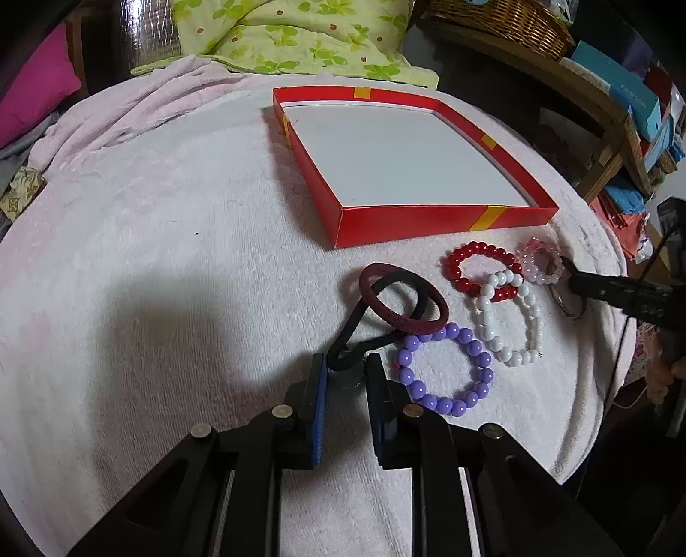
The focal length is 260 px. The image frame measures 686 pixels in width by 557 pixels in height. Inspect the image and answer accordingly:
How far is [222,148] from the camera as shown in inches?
8.37

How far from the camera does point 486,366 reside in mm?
132

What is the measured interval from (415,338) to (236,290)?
0.102 m

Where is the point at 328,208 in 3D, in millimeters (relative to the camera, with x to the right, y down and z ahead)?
(-8, -51, 150)

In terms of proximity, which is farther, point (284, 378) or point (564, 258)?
point (564, 258)

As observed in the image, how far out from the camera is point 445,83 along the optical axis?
0.820 metres

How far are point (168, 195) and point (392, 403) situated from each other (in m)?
0.218

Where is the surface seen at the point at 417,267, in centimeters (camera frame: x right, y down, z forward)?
(4.8, -1.7, 16.4)

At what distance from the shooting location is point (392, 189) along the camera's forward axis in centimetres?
19.2

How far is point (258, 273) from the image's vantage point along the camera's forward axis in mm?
147

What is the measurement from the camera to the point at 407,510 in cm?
9.5

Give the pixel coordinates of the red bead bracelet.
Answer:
[479, 270]

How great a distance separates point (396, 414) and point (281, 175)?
0.640 ft

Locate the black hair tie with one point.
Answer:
(355, 342)

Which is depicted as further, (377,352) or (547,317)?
(547,317)

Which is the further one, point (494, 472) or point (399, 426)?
point (399, 426)

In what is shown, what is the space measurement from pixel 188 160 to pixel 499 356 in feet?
1.002

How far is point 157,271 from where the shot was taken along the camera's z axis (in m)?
0.137

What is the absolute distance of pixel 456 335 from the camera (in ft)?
0.459
